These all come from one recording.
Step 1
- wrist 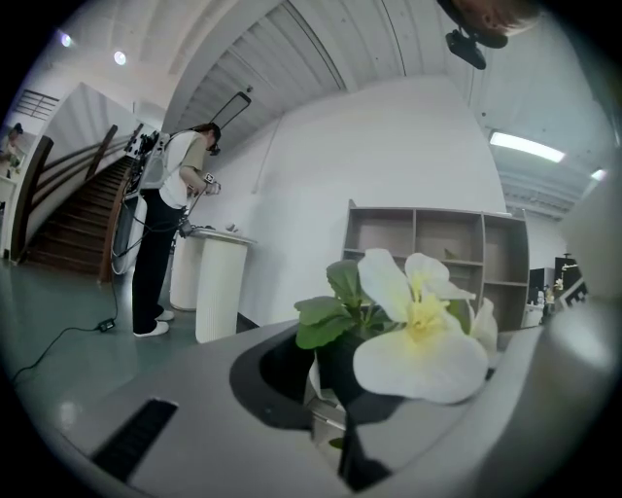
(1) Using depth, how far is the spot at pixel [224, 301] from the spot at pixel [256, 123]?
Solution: Approximately 245.2 centimeters.
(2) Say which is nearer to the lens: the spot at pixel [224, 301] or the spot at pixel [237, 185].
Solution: The spot at pixel [224, 301].
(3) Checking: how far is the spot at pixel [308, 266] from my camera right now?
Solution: Approximately 94.2 centimeters.
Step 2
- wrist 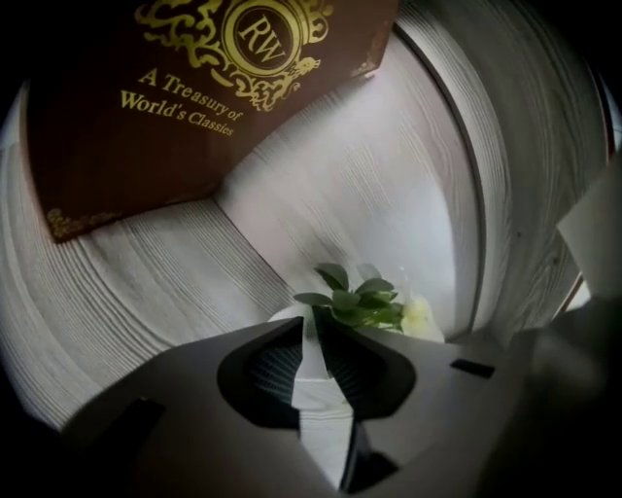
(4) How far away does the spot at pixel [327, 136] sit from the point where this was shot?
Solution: Approximately 11.5 centimeters.
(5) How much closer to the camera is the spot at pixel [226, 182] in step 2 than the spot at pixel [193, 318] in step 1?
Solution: 86.0 centimeters.
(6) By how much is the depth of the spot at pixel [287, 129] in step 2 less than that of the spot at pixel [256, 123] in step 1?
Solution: 164.2 centimeters.
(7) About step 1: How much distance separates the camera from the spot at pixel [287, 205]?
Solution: Approximately 114.9 centimeters.
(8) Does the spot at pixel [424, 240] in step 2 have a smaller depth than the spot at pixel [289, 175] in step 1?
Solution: Yes.
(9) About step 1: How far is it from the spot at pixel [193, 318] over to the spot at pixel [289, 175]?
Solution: Approximately 152.0 centimeters.
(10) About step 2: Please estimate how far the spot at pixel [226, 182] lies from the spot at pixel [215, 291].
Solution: Approximately 11.6 centimeters.
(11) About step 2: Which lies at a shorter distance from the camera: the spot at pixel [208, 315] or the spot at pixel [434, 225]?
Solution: The spot at pixel [208, 315].
